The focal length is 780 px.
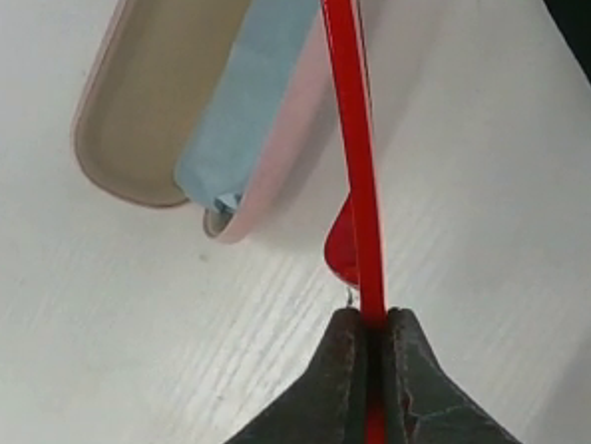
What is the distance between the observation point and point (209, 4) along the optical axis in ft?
1.08

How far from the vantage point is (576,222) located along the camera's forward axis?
28.3cm

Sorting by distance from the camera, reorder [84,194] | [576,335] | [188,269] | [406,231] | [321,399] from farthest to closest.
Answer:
[84,194] → [188,269] → [406,231] → [576,335] → [321,399]

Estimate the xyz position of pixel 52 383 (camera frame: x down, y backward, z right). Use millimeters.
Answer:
(71, -354, -105)

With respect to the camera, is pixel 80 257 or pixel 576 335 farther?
pixel 80 257

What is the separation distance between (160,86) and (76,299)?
103 mm

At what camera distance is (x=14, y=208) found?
372 millimetres

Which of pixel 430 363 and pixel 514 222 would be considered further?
pixel 514 222

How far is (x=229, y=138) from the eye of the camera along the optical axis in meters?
0.33

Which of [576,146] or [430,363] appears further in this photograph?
[576,146]

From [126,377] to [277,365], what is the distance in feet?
0.23

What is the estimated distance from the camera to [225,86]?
1.083ft

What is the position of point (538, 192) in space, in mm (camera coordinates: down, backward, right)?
(-11, -289, 93)

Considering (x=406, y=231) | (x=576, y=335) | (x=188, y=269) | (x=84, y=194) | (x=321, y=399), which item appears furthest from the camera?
(x=84, y=194)

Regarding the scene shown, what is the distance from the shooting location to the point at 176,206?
0.33 meters

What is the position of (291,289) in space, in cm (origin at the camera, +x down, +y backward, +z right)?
(2.8, -32.0, -0.1)

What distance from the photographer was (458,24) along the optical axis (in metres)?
0.31

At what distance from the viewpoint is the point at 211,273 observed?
33.3 cm

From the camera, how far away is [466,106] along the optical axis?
303 mm

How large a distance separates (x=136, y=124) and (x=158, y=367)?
102 millimetres

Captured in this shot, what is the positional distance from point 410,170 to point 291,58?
6.6cm

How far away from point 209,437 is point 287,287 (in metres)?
0.07

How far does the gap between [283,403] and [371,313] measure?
0.125ft
